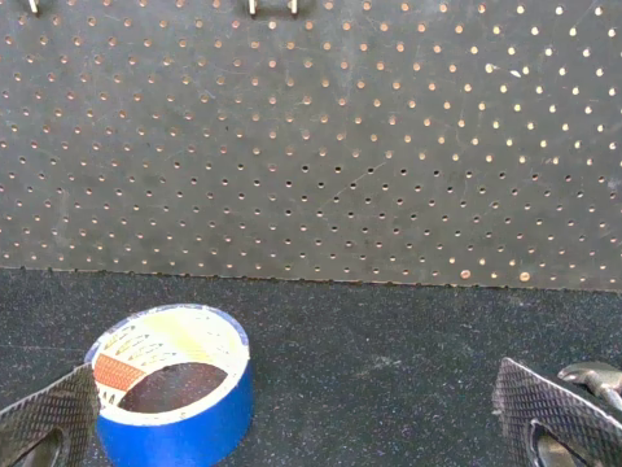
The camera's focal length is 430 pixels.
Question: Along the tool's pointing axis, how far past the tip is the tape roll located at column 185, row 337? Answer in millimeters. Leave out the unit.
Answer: 145

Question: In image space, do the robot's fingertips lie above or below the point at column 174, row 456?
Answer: Above.

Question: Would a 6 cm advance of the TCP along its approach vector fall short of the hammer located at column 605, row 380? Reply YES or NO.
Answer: YES.

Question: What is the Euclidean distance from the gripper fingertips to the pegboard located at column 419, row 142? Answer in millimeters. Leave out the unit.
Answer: 263

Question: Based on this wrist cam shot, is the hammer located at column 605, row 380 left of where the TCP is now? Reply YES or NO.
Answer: NO.

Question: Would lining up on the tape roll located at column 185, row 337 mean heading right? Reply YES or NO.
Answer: NO.

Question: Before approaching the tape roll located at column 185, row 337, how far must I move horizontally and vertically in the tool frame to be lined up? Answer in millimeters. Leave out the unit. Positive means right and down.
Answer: [-78, 121]

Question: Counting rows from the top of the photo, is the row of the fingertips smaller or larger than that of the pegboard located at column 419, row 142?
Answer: Larger.

